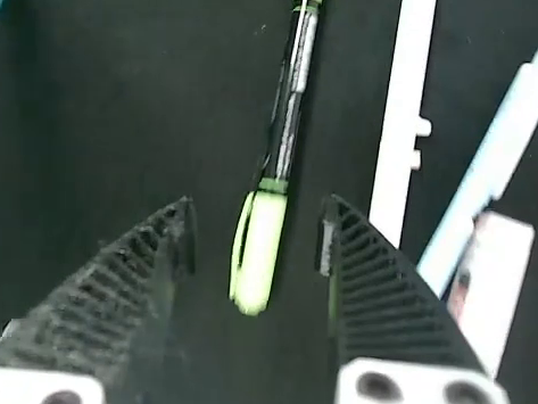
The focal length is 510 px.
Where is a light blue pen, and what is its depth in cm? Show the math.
Location: (488, 166)
Endpoints: (472, 160), (509, 179)
Size in pixels = sqrt((509 - 472)^2 + (179 - 160)^2) = 42 px
Actual size ≈ 1.5 cm
Depth = focal length * actual size / size in pixels = 510 * 1.5 / 42 = 18.2 cm
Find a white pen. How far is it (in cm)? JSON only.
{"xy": [404, 99], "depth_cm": 19.2}
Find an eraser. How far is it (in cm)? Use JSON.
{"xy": [483, 274], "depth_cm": 17.9}
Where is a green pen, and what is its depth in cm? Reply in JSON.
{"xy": [282, 155], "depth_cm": 19.1}
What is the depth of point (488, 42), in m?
0.199
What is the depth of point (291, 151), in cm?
19.3
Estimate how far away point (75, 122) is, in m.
0.194
